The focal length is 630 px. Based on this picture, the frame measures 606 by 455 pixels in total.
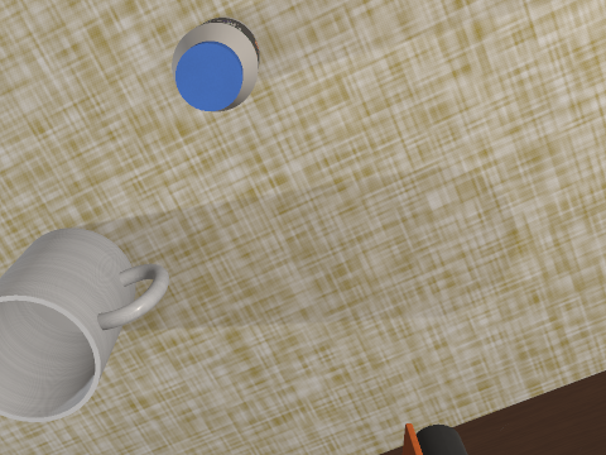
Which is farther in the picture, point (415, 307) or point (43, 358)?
point (415, 307)

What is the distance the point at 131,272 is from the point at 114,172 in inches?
2.62

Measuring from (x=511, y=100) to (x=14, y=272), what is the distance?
0.321 metres

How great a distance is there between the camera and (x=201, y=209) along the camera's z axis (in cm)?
41.8

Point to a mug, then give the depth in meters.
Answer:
(42, 343), 0.417 meters

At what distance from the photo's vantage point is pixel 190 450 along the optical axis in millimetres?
489

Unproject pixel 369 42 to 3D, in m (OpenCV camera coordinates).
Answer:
(0.040, -0.113, 0.386)

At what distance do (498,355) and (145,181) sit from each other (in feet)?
0.933

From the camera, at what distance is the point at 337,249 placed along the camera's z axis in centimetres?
43.4

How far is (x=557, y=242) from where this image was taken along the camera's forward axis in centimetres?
44.1

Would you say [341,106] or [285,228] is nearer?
[341,106]

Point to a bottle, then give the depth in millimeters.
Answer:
[216,65], 277 millimeters

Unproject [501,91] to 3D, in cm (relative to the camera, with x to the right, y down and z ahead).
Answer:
(12.5, -8.5, 40.1)

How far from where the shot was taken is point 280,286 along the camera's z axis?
442 millimetres

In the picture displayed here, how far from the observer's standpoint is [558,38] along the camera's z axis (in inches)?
15.42

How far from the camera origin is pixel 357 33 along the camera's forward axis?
384 mm

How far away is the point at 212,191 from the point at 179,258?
5.4 cm

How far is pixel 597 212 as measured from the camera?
43.4 centimetres
